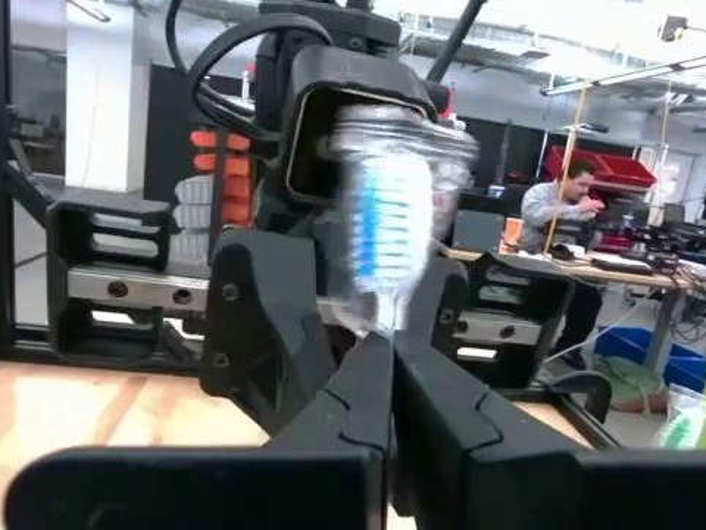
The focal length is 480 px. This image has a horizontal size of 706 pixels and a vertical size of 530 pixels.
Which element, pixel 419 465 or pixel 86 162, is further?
pixel 86 162

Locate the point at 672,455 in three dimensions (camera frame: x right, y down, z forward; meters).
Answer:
(0.024, 0.014, 0.035)

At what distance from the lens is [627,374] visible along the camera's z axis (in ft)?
9.411

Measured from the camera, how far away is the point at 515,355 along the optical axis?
0.198 m

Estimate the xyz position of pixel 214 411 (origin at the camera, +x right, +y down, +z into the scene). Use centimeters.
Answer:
(-15.3, 16.1, 51.8)

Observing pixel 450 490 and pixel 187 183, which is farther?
pixel 187 183

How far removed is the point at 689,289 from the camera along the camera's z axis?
242.0cm

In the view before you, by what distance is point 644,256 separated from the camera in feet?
9.009

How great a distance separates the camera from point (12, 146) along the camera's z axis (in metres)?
0.509

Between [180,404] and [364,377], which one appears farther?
[180,404]

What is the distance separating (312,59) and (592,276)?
2.396 metres

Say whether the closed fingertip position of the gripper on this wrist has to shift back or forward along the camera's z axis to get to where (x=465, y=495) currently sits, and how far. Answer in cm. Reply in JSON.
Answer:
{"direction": "back", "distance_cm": 5.0}

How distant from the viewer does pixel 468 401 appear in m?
0.070

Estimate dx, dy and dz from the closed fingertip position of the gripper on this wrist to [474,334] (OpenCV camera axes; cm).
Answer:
(3.8, 0.8, 7.4)

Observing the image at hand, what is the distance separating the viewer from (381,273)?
13.3 cm

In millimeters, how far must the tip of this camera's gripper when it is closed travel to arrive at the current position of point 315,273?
50

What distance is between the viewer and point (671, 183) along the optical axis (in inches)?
194.43

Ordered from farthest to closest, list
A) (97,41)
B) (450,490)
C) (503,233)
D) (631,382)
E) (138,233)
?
(97,41) → (631,382) → (503,233) → (138,233) → (450,490)

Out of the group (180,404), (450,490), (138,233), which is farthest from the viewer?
(180,404)

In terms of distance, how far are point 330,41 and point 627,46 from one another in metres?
5.408

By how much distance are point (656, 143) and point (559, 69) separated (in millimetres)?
1273

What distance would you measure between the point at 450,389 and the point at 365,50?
0.576ft

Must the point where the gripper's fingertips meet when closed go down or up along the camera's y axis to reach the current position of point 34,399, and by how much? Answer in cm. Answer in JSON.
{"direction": "down", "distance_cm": 12.2}

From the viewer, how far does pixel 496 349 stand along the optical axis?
19.7 centimetres

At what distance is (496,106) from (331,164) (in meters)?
5.205

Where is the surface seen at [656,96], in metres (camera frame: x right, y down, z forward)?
(3.104, -1.723, 4.896)

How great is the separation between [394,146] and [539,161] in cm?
502.0
